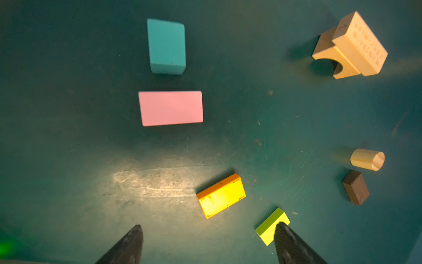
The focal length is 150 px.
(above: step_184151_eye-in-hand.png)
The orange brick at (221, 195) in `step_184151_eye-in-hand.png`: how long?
5.8 cm

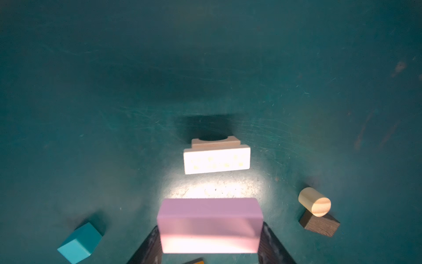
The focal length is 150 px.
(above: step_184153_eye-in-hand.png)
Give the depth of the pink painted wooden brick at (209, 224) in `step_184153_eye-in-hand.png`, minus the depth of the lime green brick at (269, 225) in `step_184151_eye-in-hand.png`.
-13.7 cm

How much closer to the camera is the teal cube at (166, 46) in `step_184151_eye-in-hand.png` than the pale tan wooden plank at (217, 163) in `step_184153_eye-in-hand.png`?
4.1 cm

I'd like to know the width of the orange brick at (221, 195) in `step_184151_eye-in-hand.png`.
3.2 cm

